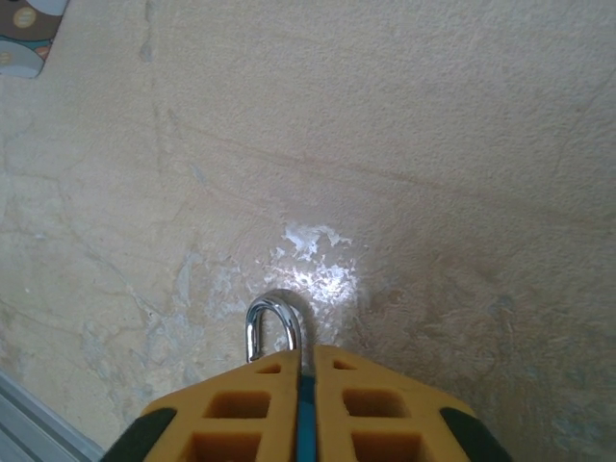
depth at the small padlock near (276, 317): 11.4 cm
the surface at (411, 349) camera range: 9.4 cm
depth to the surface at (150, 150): 12.9 cm
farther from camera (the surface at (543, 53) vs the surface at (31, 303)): The surface at (31, 303)
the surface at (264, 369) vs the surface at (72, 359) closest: The surface at (264, 369)
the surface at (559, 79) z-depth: 7.0 cm
